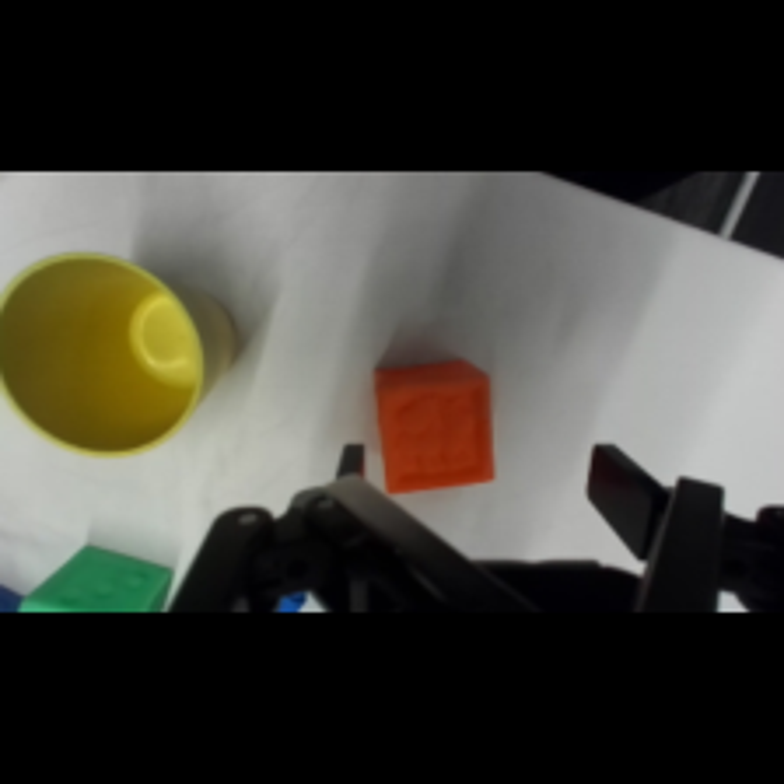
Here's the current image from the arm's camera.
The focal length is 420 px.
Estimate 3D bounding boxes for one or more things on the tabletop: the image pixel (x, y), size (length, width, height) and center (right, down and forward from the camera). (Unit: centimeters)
1. orange block: [432, 421], [5.8, 5.4, 5.2], [2.0, 1.5, 22.9] cm

